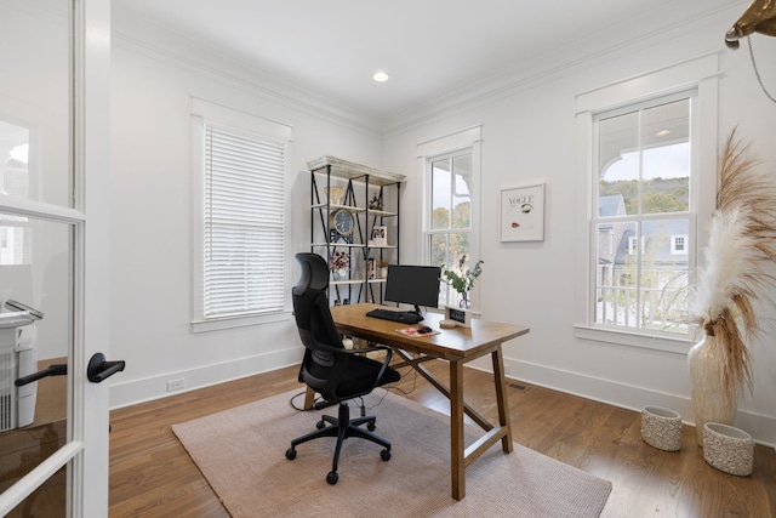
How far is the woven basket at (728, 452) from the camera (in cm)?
189.6
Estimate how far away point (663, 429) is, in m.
2.131
